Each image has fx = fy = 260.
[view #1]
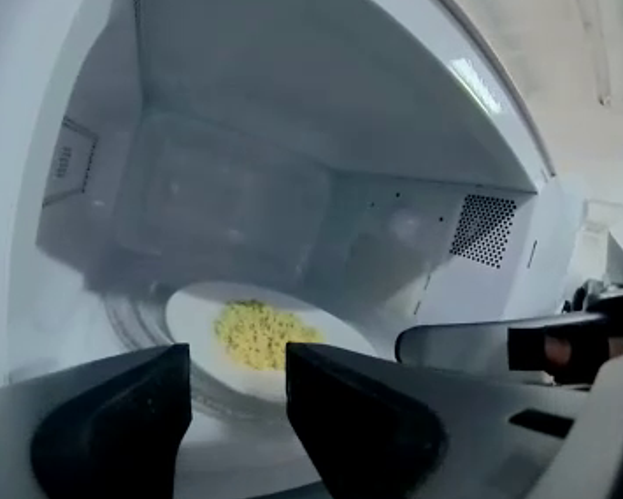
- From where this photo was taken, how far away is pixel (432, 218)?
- About 26.7 centimetres.
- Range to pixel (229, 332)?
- About 15.6 centimetres.
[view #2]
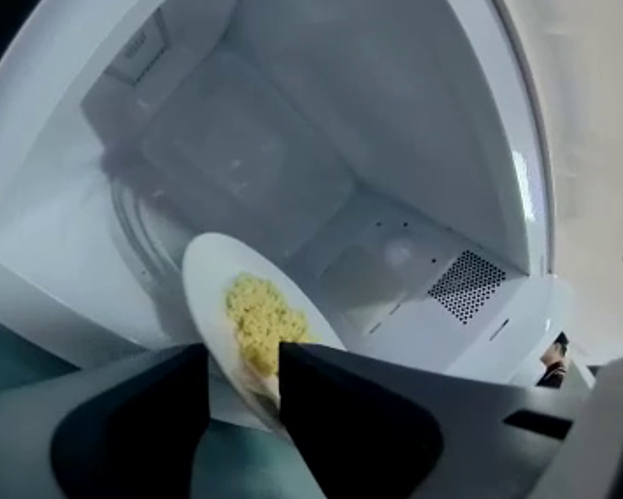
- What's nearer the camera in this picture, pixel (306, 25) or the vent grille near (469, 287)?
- Pixel (306, 25).
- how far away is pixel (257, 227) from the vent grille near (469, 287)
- About 27.4 centimetres.
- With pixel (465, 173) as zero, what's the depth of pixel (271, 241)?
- About 22.9 centimetres.
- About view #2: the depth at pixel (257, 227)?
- About 38.1 centimetres.
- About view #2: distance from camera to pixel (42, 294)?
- About 6.8 centimetres.
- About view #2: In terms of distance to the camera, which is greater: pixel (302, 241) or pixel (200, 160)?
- Pixel (302, 241).
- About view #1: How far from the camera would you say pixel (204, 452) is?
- About 9.8 centimetres.
